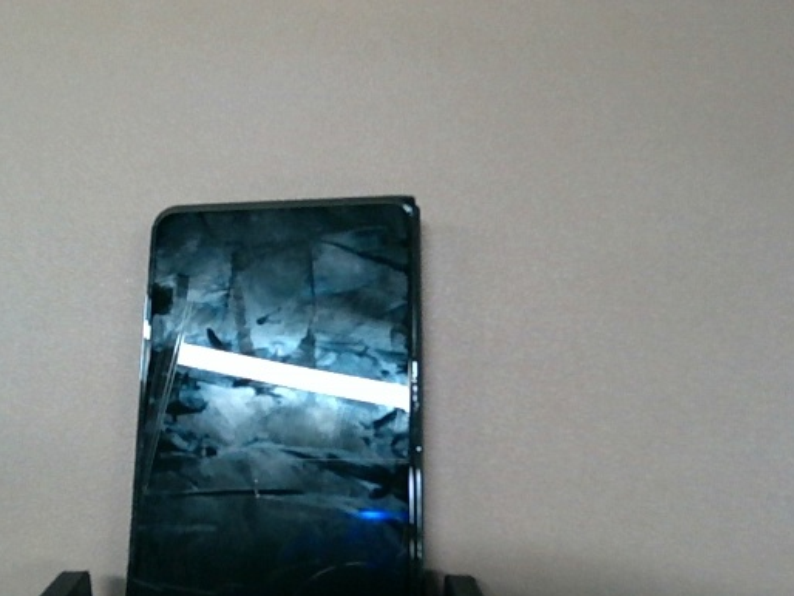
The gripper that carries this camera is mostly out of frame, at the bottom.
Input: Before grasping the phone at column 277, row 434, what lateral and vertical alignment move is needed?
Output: Right by 0.2 cm, then up by 4.6 cm.
